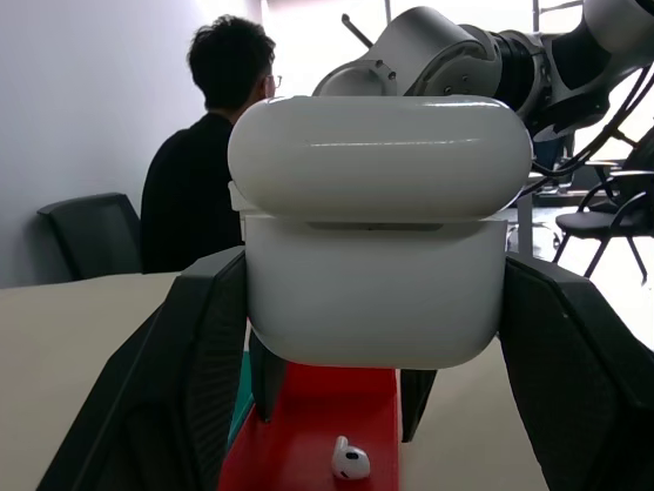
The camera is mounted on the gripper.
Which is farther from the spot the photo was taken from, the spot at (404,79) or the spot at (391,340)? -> The spot at (404,79).
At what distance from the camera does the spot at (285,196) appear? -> 8.1 cm.
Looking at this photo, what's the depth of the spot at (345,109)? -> 8.0 cm.
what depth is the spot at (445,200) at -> 7.7 cm.
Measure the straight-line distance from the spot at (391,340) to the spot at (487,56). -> 24.4 cm.
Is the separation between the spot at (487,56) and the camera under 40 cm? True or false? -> True.
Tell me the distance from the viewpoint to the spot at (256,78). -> 102.2 cm.
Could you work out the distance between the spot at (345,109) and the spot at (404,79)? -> 19.4 cm.
